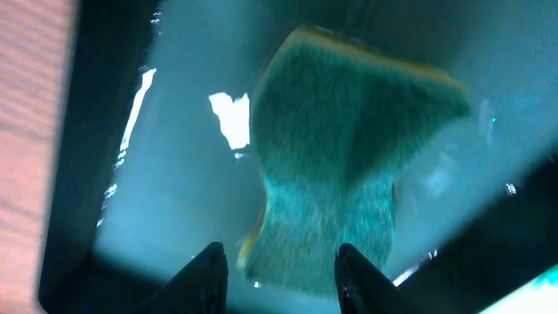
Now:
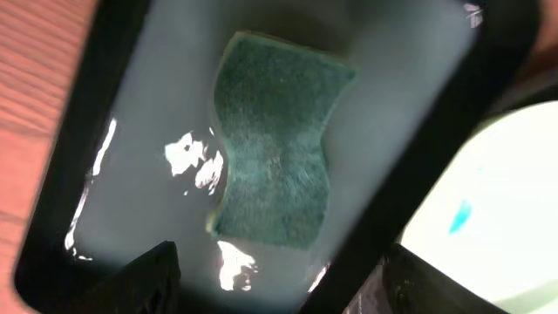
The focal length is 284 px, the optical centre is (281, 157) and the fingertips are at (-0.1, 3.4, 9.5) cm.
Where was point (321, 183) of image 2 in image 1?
[384, 235]
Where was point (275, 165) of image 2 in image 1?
[327, 217]
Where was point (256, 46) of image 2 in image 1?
[319, 66]
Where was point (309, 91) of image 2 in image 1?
[391, 130]
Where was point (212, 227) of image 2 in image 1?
[244, 266]
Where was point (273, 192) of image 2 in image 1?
[321, 245]
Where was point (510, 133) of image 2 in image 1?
out of view
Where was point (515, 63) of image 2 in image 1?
out of view
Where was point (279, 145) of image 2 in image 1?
[336, 194]
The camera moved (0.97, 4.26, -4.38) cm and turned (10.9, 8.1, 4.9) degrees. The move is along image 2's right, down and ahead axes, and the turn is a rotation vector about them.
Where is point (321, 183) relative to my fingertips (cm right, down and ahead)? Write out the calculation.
Match in image 1: (384, 235)
Lens distortion: small
Corrected for the turn = (384, 235) rotated by (-10.9, -8.1, -4.9) degrees = (355, 284)
Shift in y = 284 - 183 = 101 px
Pixels from centre = 284 - 157 = 127 px
Depth = (focal length × move down - pixels from centre × move ahead) / shift = (284 × 4.26 - 127 × (-4.38)) / 101 = (1209.84 - (-556.26)) / 101 = 1766.1 / 101 = 17.5 cm
Right of the camera = (x - centre x) × depth / focal length = (321 - 281) × 17.5 / 284 = 2.5 cm
Down from the camera = (y - centre y) × depth / focal length = (183 - 157) × 17.5 / 284 = 1.6 cm
From the fingertips = (right, down, depth) - fingertips = (2.5, 1.6, 17.5) - (-0.1, 3.4, 9.5) = (2.6, -1.8, 8.0) cm
Between the fingers? no
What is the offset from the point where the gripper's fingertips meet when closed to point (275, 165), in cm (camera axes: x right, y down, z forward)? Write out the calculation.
Match in image 1: (327, 217)
Lens distortion: small
Corrected for the turn = (327, 217) rotated by (-10.9, -8.1, -4.9) degrees = (295, 272)
Shift in y = 272 - 165 = 107 px
Pixels from centre = 272 - 157 = 115 px
Depth = (focal length × move down - pixels from centre × move ahead) / shift = (284 × 4.26 - 115 × (-4.38)) / 107 = (1209.84 - (-503.7)) / 107 = 1713.54 / 107 = 16.0 cm
Right of the camera = (x - centre x) × depth / focal length = (275 - 281) × 16.0 / 284 = -0.3 cm
Down from the camera = (y - centre y) × depth / focal length = (165 - 157) × 16.0 / 284 = 0.5 cm
From the fingertips = (right, down, depth) - fingertips = (-0.3, 0.5, 16.0) - (-0.1, 3.4, 9.5) = (-0.2, -2.9, 6.5) cm
Between the fingers? no
